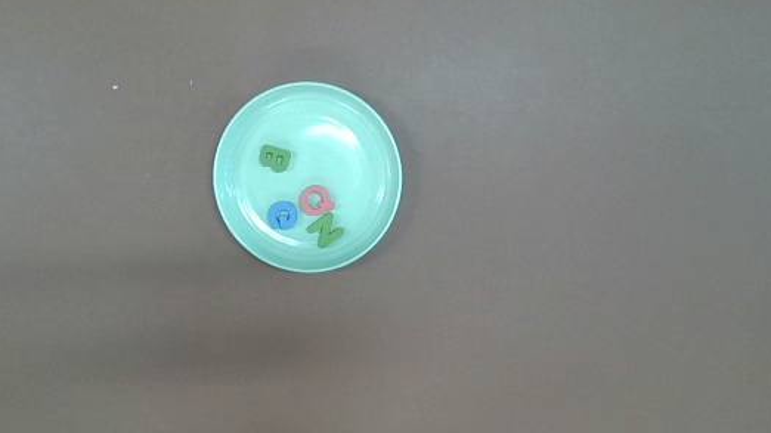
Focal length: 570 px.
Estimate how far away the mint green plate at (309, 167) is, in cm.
59.7
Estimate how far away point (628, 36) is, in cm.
59.6
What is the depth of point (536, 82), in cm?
60.5
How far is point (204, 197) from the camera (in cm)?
62.9
